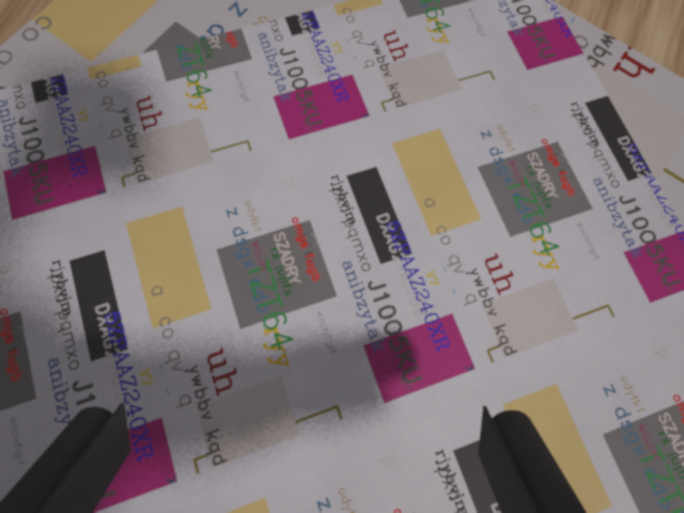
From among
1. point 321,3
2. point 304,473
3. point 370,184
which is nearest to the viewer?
point 304,473

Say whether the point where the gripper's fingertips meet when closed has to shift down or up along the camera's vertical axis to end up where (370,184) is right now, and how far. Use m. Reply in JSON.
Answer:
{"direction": "up", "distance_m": 0.066}

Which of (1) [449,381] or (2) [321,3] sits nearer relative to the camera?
(1) [449,381]

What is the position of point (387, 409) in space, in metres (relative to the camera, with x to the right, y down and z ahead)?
(0.014, 0.048, 0.153)

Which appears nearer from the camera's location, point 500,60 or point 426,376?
point 426,376

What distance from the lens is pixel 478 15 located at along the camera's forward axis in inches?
7.75

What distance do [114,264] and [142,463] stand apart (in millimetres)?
63

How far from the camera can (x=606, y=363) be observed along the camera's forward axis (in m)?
0.16

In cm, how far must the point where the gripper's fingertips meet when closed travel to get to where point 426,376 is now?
5.6

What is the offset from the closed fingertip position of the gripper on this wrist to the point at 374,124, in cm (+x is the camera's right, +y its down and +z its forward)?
(2.1, -8.9, 6.7)

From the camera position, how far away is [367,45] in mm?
190

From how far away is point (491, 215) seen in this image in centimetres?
17.3

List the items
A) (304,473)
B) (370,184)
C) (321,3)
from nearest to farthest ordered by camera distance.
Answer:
(304,473) < (370,184) < (321,3)

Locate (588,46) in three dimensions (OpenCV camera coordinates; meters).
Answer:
(0.099, -0.084, 0.195)

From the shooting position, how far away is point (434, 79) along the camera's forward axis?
0.615 feet

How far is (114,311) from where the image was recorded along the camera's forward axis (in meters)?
0.16

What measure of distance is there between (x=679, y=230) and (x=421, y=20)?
125 mm

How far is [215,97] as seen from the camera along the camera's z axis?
0.18m

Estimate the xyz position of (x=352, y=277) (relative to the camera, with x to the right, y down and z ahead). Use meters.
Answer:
(0.003, 0.007, 0.164)

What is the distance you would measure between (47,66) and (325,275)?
0.13 metres

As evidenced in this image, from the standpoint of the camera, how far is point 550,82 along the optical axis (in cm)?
18.9

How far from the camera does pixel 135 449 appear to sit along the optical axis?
14.6cm

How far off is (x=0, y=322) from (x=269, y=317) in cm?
8.5

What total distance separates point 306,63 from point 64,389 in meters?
0.14

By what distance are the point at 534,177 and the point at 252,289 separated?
0.357 feet
